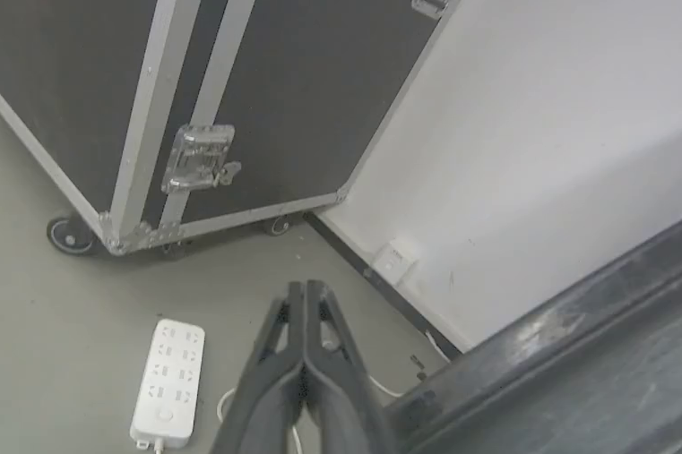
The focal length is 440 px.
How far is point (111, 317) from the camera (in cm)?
84.5
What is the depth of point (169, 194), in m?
0.806
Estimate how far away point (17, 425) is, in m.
0.634
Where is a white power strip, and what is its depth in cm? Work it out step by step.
Pixel: (168, 381)
Opposite edges: (142, 381), (197, 393)
Span in pixels = √((197 − 142)² + (393 − 381)²) = 56 px
Actual span ≈ 9.6 cm
Depth = focal length × actual span ÷ span in pixels = 440 × 9.6 ÷ 56 = 75.4 cm
